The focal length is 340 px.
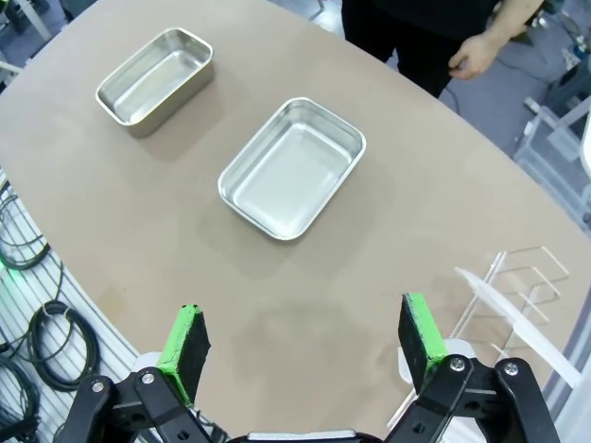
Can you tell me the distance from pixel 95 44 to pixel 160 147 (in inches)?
13.03

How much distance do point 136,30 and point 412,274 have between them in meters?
0.669

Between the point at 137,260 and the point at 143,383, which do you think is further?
the point at 137,260

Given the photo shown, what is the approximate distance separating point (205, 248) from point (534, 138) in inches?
71.28

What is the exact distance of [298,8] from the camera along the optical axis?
1692 mm

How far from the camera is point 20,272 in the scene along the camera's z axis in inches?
22.41

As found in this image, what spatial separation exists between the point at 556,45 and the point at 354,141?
8.599 feet

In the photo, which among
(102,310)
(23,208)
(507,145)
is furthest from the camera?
(507,145)

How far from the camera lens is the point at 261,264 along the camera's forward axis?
449 millimetres

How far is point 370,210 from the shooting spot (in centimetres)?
47.0

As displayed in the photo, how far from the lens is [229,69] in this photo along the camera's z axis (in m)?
0.532

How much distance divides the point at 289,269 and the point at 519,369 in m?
0.376

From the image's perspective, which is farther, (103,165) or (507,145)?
(507,145)

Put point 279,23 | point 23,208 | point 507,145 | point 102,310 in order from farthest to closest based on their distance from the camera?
point 507,145 → point 23,208 → point 279,23 → point 102,310

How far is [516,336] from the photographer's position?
1.388 feet

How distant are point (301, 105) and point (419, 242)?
0.825ft

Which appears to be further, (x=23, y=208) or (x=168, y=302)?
(x=23, y=208)

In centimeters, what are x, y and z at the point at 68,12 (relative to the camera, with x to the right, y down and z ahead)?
(-112.9, -104.9, 121.3)

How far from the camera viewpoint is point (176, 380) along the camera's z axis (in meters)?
0.097

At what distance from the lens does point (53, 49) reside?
1.839 feet

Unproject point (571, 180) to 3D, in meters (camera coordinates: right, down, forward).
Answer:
(1.529, -0.235, 1.463)

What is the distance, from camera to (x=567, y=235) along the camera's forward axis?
466 mm

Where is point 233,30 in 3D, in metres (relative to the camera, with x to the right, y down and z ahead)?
(-0.114, -0.350, 0.558)
